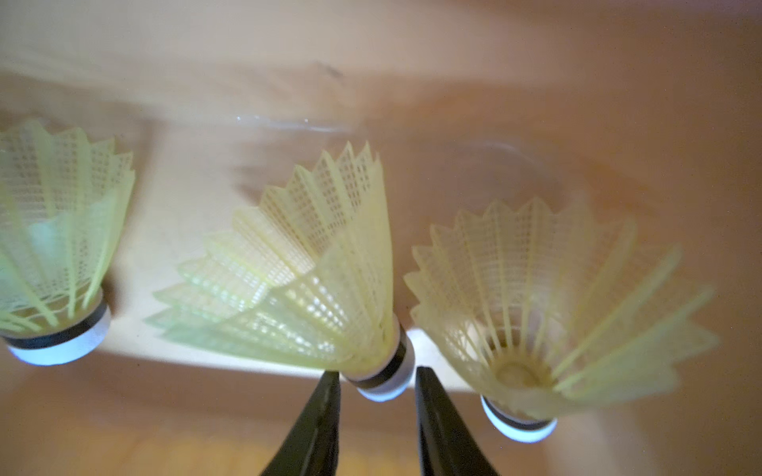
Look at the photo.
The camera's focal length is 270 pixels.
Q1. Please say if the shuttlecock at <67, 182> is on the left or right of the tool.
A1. left

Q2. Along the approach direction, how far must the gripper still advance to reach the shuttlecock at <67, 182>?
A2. 0.034 meters

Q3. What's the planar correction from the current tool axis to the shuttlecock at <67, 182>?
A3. left 0.117 meters; up 0.059 meters

